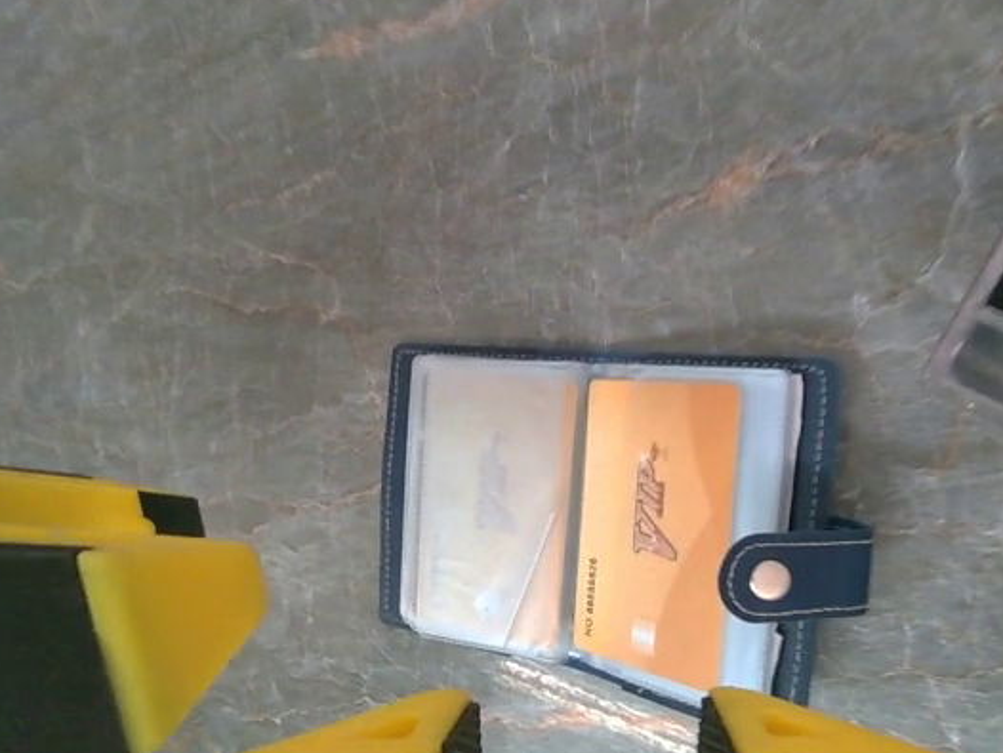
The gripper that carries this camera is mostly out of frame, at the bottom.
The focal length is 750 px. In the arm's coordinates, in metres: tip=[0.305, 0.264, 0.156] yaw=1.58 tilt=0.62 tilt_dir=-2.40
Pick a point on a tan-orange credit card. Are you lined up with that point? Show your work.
Tan-orange credit card: at (662, 437)
Going straight down, the gripper lands at: (752, 589)
Error right in the picture ≈ -0.034 m
Error up in the picture ≈ 0.035 m
Picture right, in the arm's axes = (cos(yaw), sin(yaw)) = (cos(1.58), sin(1.58)) = (-0.009, 1.000)
Picture up, in the arm's axes = (-sin(yaw), cos(yaw)) = (-1.000, -0.009)
Move = error right · picture right + error up · picture up = -0.034 · (-0.009, 1.000) + 0.035 · (-1.000, -0.009) = (-0.035, -0.034) m
Target = tip + move = (0.305, 0.264) + (-0.035, -0.034) = (0.270, 0.230) m
Distance to move = √((-0.035)² + (-0.034)²) = 0.049 m
Lined up (within 0.02 m)? 0.049 ≥ 0.02, so no
